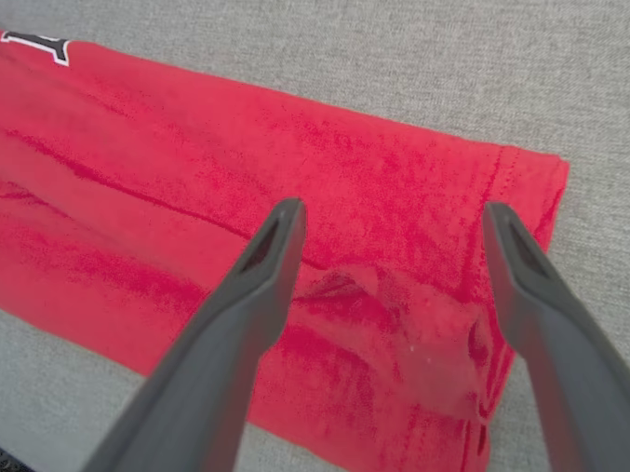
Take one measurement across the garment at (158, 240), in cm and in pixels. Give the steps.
Real size ≈ 12.3 cm
Opposite edges: (121, 362), (208, 76)
Apparent size = √((208 − 121)² + (362 − 76)²) = 299 px
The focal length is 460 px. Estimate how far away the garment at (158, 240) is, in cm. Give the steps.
Distance from the camera = focal length × real size / apparent size = 460 × 12.3 / 299 = 18.9 cm
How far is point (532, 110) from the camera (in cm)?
15.8
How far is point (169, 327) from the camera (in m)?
0.179
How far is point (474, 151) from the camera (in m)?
0.152
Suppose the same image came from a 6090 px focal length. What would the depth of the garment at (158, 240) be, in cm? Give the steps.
Distance from the camera = focal length × real size / apparent size = 6090 × 12.3 / 299 = 250.5 cm
